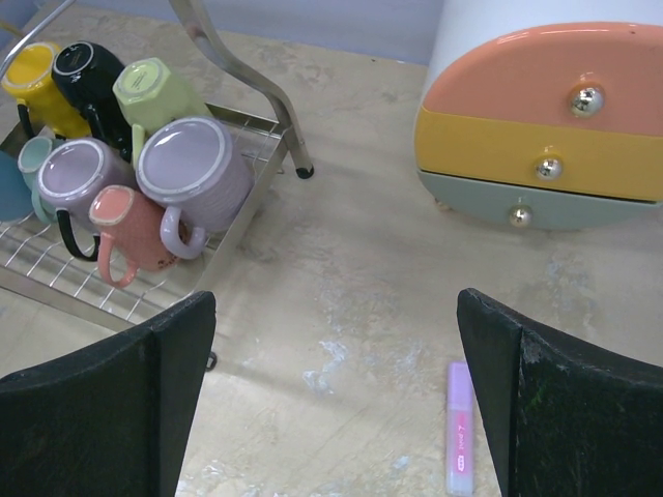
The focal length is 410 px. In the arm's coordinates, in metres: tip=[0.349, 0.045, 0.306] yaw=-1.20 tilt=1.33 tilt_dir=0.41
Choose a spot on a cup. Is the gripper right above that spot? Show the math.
Cup: at (81, 166)
Going straight down, the gripper lands at: (379, 390)
Gap right in the picture ≈ -0.287 m
Gap up in the picture ≈ 0.207 m
Picture right, in the arm's axes = (cos(yaw), sin(yaw)) = (cos(-1.20), sin(-1.20)) = (0.362, -0.932)
Picture up, in the arm's axes = (-sin(yaw), cos(yaw)) = (0.932, 0.362)
Move = gap right × picture right + gap up × picture up = -0.287 × (0.362, -0.932) + 0.207 × (0.932, 0.362) = (0.089, 0.342) m
New position = tip + move = (0.349, 0.045) + (0.089, 0.342) = (0.438, 0.387) m
Length of the move = √(0.089² + 0.342²) = 0.353 m
Lined up (within 0.02 m)? 0.353 ≥ 0.02, so no
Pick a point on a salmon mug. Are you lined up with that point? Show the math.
Salmon mug: at (125, 216)
Going straight down, the gripper lands at: (379, 390)
Gap right in the picture ≈ -0.221 m
Gap up in the picture ≈ 0.142 m
Picture right, in the arm's axes = (cos(yaw), sin(yaw)) = (cos(-1.20), sin(-1.20)) = (0.362, -0.932)
Picture up, in the arm's axes = (-sin(yaw), cos(yaw)) = (0.932, 0.362)
Move = gap right × picture right + gap up × picture up = -0.221 × (0.362, -0.932) + 0.142 × (0.932, 0.362) = (0.052, 0.257) m
New position = tip + move = (0.349, 0.045) + (0.052, 0.257) = (0.401, 0.302) m
Length of the move = √(0.052² + 0.257²) = 0.262 m
Lined up (within 0.02 m)? 0.262 ≥ 0.02, so no
